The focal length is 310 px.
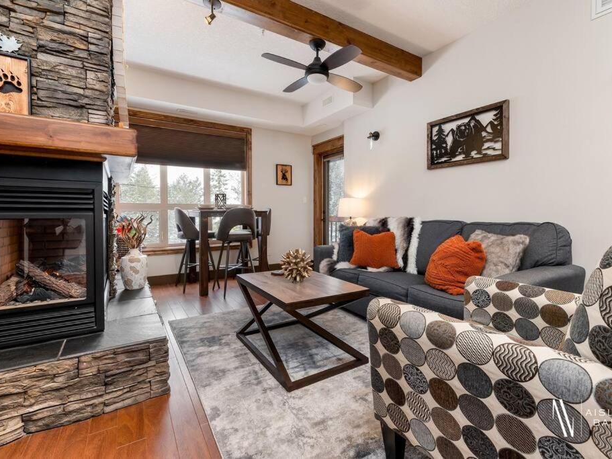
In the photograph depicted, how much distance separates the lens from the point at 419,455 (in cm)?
125

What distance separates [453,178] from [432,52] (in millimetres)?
1398

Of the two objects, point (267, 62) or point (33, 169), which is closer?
point (33, 169)

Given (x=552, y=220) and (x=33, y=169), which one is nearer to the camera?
(x=33, y=169)

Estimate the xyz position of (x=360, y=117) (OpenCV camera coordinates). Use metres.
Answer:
(0.77, -1.55, 4.30)

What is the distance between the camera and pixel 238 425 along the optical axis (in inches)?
56.9

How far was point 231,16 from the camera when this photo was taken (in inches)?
95.8

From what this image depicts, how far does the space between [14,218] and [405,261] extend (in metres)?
2.83

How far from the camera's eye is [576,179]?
7.37 ft

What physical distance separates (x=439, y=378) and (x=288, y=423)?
89 centimetres

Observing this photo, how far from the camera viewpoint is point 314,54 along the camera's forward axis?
3343 mm

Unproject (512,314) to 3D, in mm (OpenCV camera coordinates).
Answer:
(848, 350, 1246)

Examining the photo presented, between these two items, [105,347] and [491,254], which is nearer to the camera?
[105,347]

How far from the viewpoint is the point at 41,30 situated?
1548mm

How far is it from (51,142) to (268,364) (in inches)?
63.7

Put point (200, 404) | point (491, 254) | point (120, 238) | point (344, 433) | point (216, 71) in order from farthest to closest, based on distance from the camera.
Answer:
1. point (216, 71)
2. point (120, 238)
3. point (491, 254)
4. point (200, 404)
5. point (344, 433)

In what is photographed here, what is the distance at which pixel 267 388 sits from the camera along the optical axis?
1.74 metres

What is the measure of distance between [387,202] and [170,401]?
121 inches

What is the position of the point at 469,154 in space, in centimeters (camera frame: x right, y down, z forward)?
(157, -72, 291)

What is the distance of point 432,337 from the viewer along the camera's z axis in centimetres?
85

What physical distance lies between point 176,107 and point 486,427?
4.45 meters

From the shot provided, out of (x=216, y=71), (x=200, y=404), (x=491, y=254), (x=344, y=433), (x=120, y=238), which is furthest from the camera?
(x=216, y=71)

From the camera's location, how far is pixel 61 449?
1333mm
